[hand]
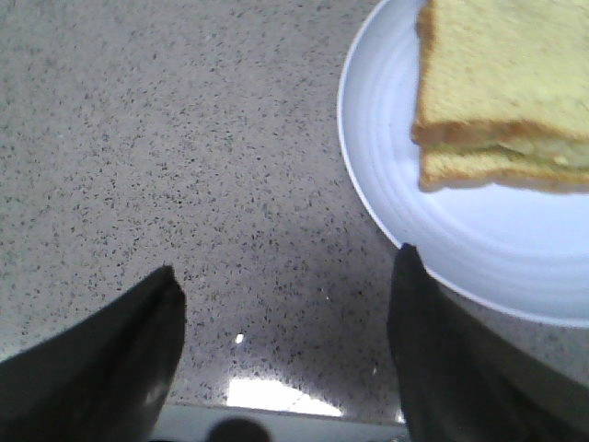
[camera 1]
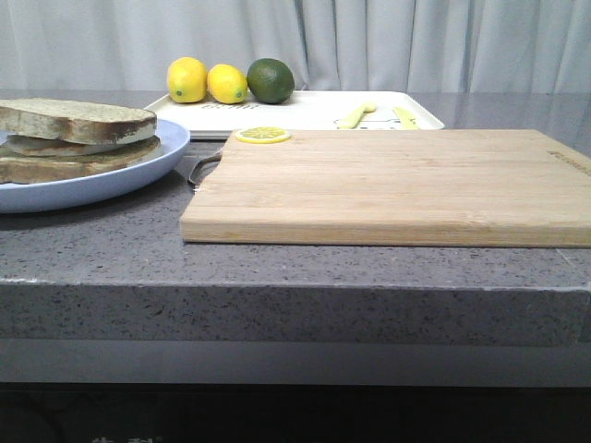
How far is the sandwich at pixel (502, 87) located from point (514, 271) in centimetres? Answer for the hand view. about 9.9 cm
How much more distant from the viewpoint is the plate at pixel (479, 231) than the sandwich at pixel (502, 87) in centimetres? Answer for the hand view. about 3.9 cm
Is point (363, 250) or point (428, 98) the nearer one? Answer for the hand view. point (428, 98)
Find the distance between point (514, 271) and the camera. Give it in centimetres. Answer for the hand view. about 24.8 cm
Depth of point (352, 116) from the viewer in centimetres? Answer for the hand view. about 27.3 cm
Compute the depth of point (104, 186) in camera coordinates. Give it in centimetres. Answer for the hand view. about 31.2 cm
